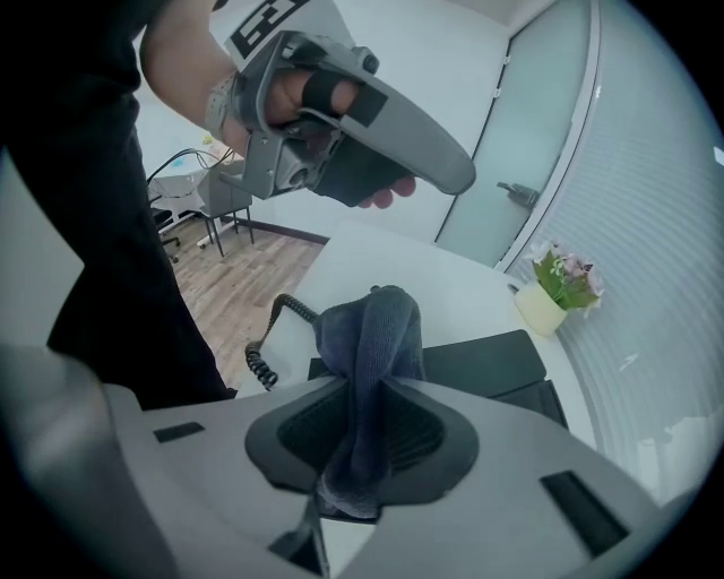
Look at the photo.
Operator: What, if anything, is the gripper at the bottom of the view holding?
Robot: The gripper is holding a dark blue piece of fabric that resembles a sock.
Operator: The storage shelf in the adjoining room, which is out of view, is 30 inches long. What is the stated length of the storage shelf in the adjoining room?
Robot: 30 inches
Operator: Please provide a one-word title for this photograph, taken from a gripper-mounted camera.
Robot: Gripping
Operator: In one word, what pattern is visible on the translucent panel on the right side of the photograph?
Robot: Stripes
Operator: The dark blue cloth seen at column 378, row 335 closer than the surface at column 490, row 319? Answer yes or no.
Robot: yes
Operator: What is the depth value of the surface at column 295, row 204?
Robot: 146.2 cm
